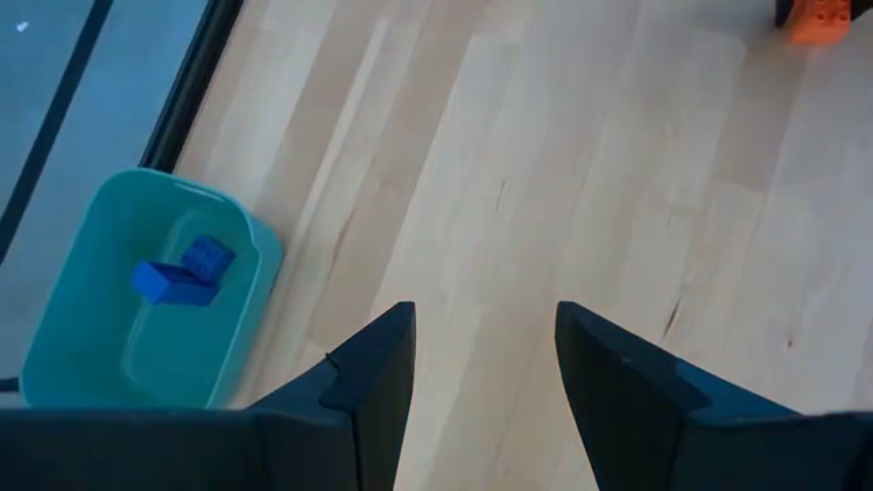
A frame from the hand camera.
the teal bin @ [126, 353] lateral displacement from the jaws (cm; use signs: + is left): 29.6
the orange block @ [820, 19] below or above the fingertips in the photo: above
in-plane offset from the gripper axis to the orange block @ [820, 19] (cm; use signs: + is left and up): (-29.9, 11.0)
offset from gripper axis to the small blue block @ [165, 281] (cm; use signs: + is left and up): (22.8, -8.6)
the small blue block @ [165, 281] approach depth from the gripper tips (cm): 22.0
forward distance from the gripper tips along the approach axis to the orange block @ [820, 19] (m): 0.305
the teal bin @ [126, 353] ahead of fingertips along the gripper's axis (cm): 24.3
